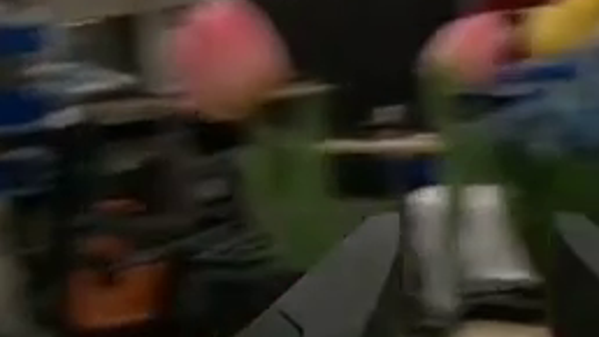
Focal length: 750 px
Q: What's the camera depth reading for the spot at pixel [114, 284], in m?
A: 2.80 m
Q: What's the camera depth reading for the spot at pixel [147, 310], in m?
A: 2.76 m
Q: What's the camera depth reading for the spot at pixel [379, 261], in m?
A: 0.09 m
Q: What's the camera depth reading for the spot at pixel [70, 291], in m?
A: 2.86 m
Q: What's the camera depth reading for the spot at pixel [94, 94], in m?
A: 3.79 m
